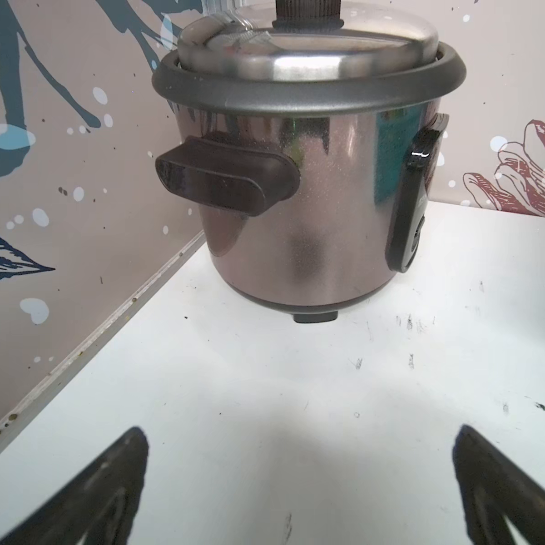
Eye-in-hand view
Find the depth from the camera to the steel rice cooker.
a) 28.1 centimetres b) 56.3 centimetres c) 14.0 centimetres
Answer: c
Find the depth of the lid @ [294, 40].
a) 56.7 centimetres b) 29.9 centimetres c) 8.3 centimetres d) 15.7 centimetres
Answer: d
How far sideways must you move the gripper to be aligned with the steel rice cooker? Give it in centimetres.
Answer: 0.3 centimetres to the right
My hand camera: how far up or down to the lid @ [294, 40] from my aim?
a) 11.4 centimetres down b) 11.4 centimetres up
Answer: b
